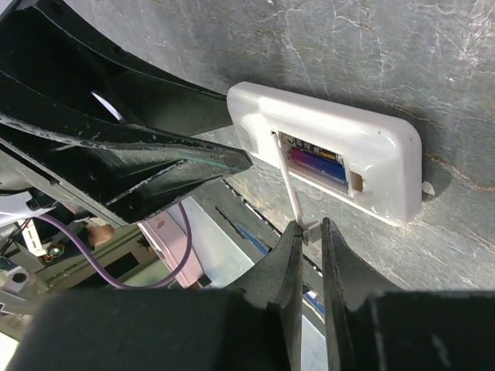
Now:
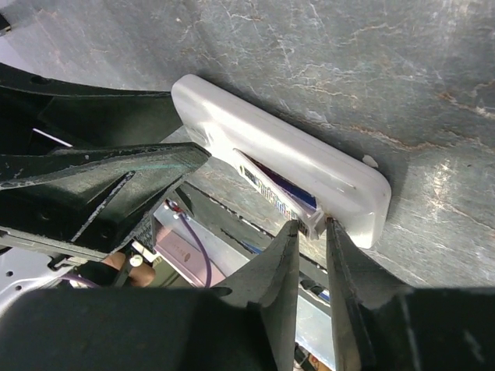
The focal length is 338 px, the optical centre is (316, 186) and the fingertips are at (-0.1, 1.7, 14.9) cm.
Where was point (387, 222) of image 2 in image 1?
[418, 246]
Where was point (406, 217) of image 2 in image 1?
[442, 246]
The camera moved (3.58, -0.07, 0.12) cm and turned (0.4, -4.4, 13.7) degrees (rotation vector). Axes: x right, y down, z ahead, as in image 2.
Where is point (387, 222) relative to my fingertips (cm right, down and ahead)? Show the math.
Match in image 1: (418, 246)
Lens distortion: small
With the camera's turn undone = (418, 246) rotated by (-0.4, 4.4, -13.7) degrees = (459, 220)
Shift in x = 459 - 387 = 72 px
Pixels from centre = 459 - 316 = 143 px
Depth = (focal length * move right - pixels from centre * move ahead) / shift = (338 * 3.58 - 143 * 0.12) / 72 = (1210.04 - 17.16) / 72 = 1192.88 / 72 = 16.6 cm
Right of the camera = (x - centre x) * depth / focal length = (387 - 316) * 16.6 / 338 = 3.5 cm
Down from the camera = (y - centre y) * depth / focal length = (222 - 186) * 16.6 / 338 = 1.8 cm
Offset = (right, down, depth) - fingertips = (3.5, 1.8, 16.6) - (-0.1, 1.7, 14.9) = (3.6, 0.1, 1.7) cm
Would the fingertips close on that exact spot? maybe
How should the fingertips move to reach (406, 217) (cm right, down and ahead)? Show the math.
Match in image 1: (442, 246)
Lens distortion: small
With the camera's turn undone = (442, 246) rotated by (-0.4, 4.4, -13.7) degrees = (484, 215)
Shift in x = 484 - 406 = 78 px
Pixels from centre = 484 - 316 = 168 px
Depth = (focal length * move right - pixels from centre * move ahead) / shift = (338 * 3.58 - 168 * 0.12) / 78 = (1210.04 - 20.16) / 78 = 1189.88 / 78 = 15.3 cm
Right of the camera = (x - centre x) * depth / focal length = (406 - 316) * 15.3 / 338 = 4.1 cm
Down from the camera = (y - centre y) * depth / focal length = (217 - 186) * 15.3 / 338 = 1.4 cm
Offset = (right, down, depth) - fingertips = (4.1, 1.4, 15.3) - (-0.1, 1.7, 14.9) = (4.2, -0.3, 0.4) cm
Would the fingertips close on that exact spot? maybe
